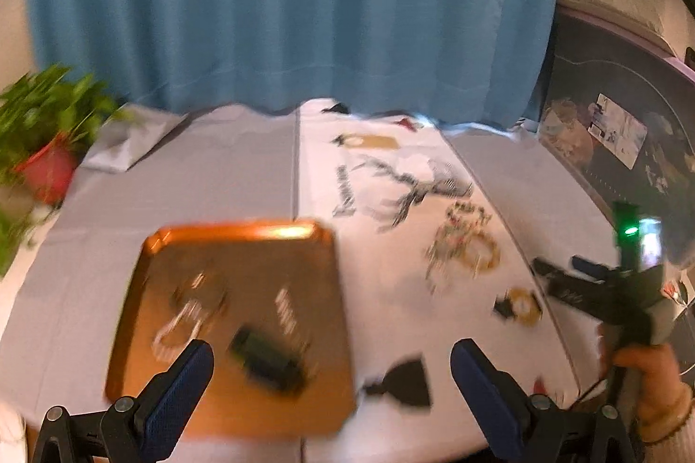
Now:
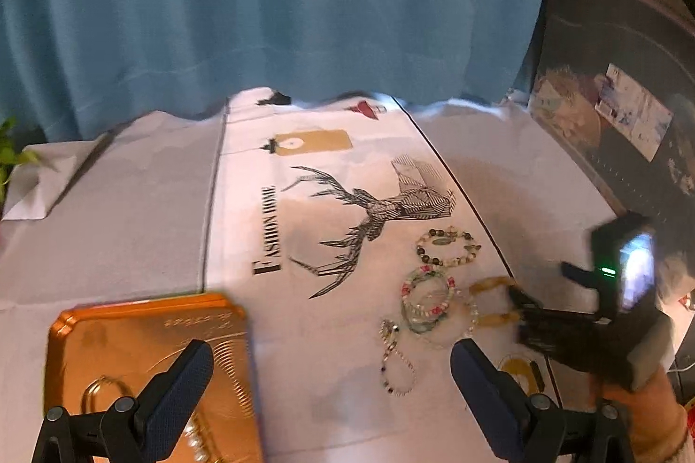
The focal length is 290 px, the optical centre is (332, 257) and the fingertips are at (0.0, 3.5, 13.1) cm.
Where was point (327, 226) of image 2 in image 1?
[386, 193]
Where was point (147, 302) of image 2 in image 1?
[246, 224]
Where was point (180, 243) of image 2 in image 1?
[270, 192]
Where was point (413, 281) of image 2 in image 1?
[445, 230]
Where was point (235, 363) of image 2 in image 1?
[323, 266]
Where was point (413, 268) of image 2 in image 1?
[444, 223]
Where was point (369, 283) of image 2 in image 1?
[415, 227]
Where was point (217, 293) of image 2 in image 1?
[309, 220]
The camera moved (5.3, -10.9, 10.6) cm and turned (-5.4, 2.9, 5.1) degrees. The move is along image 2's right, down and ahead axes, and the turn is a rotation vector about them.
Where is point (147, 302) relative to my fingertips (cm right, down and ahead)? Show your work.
Match in image 1: (246, 224)
Lens distortion: too large to triangulate
Estimated depth ≈ 23.5 cm
Right of the camera ≈ -17.8 cm
Down from the camera ≈ 4.3 cm
From the fingertips = (right, down, depth) - fingertips = (-17.8, 4.3, 23.5) - (0.0, 3.5, 13.1) = (-17.8, 0.8, 10.4) cm
Between the fingers? no
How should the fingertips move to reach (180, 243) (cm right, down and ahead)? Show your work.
Match in image 1: (270, 192)
Lens distortion: large, but it mostly cancels out here
With the camera's turn undone = (270, 192) rotated by (5.4, -2.9, -5.1) degrees = (246, 168)
Shift in y = 168 - 243 = -75 px
Pixels from centre = 168 - 257 = -89 px
Depth = (focal length * move down - pixels from centre * move ahead) / shift = (290 * (-10.9) - (-89) * 10.6) / (-75) = (-3161 - (-943.4)) / (-75) = -2217.6 / (-75) = 29.6 cm
Right of the camera ≈ -17.2 cm
Down from the camera ≈ -1.6 cm
From the fingertips = (right, down, depth) - fingertips = (-17.2, -1.6, 29.6) - (0.0, 3.5, 13.1) = (-17.2, -5.1, 16.5) cm
Between the fingers? no
